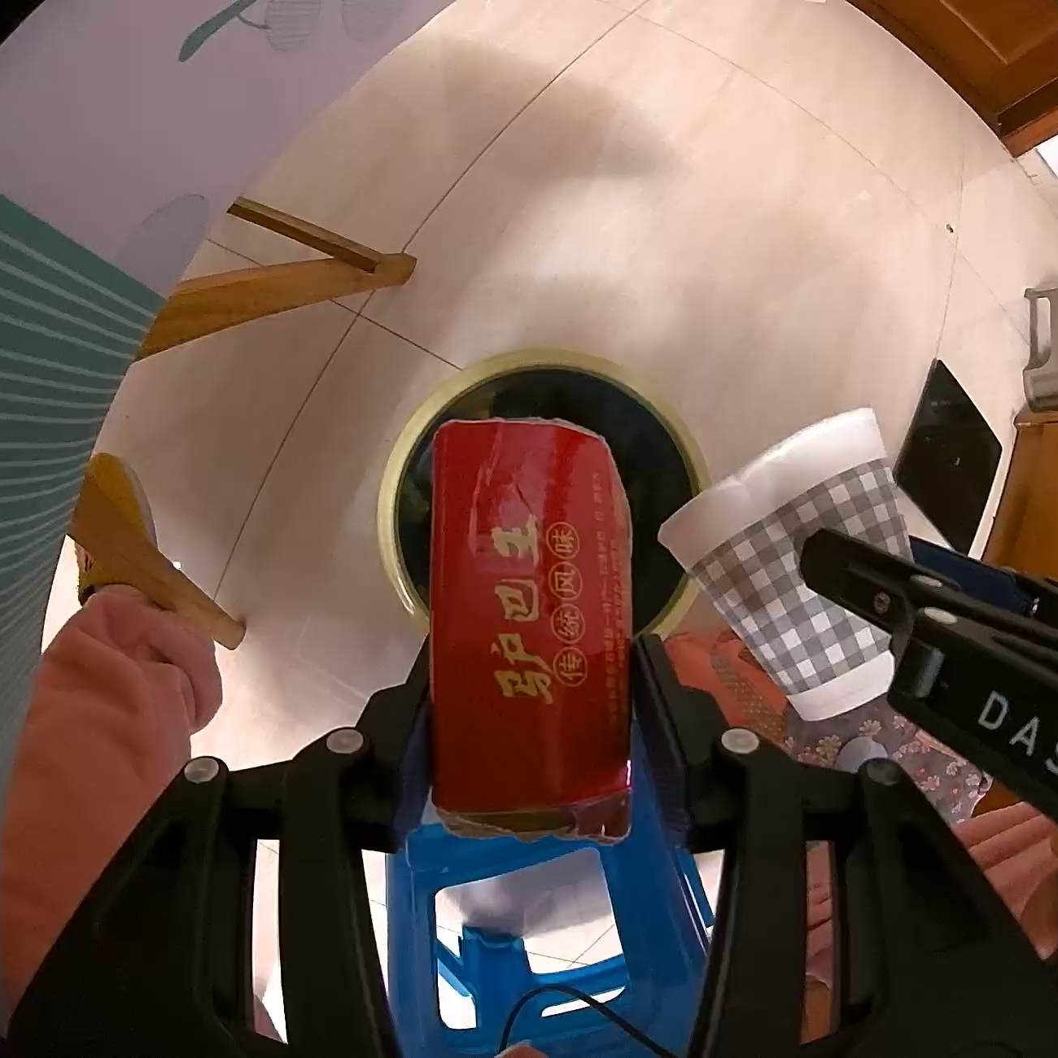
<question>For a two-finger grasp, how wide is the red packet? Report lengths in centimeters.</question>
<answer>Best guess: 4.3 cm.</answer>
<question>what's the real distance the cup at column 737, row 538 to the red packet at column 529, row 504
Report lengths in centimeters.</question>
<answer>I get 8.4 cm.</answer>
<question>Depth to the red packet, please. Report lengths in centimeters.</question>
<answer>Somewhere near 10.9 cm.</answer>
